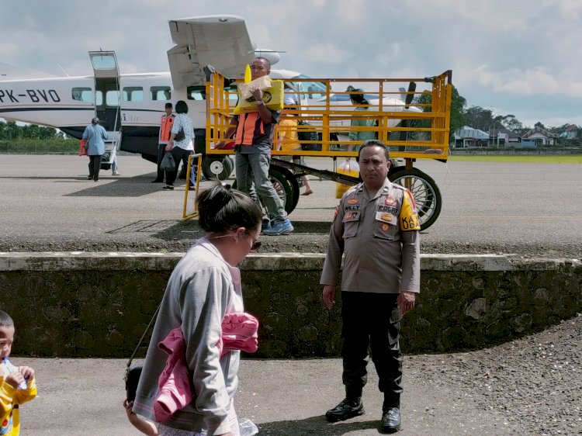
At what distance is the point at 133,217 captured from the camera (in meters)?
10.3

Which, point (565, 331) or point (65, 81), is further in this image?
point (65, 81)

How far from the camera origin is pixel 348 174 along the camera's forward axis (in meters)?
9.89

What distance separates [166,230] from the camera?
29.2 ft

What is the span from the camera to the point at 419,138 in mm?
9438

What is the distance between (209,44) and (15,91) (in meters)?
10.1

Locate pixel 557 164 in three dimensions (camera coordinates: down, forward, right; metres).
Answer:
(-3.12, 41.50, 15.40)

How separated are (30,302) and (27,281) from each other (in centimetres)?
22

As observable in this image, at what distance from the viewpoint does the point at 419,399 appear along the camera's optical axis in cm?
588

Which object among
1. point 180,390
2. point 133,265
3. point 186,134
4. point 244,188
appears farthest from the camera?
point 186,134

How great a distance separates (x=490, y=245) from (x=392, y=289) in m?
3.36

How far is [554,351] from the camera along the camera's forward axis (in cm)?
660

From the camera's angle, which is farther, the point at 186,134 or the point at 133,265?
the point at 186,134

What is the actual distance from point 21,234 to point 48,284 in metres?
1.75

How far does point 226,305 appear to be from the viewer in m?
2.72

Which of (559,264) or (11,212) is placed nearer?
(559,264)

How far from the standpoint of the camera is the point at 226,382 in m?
2.82

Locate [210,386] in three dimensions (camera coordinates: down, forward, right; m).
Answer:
(0.61, 2.59, -0.29)

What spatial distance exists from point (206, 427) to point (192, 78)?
18385 mm

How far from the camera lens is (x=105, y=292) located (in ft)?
22.8

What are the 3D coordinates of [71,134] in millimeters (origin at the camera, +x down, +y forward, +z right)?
(-2748, 23656, -7221)

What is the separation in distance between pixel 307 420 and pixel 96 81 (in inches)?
743

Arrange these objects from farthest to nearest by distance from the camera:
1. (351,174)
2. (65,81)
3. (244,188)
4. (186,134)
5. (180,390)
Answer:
1. (65,81)
2. (186,134)
3. (351,174)
4. (244,188)
5. (180,390)
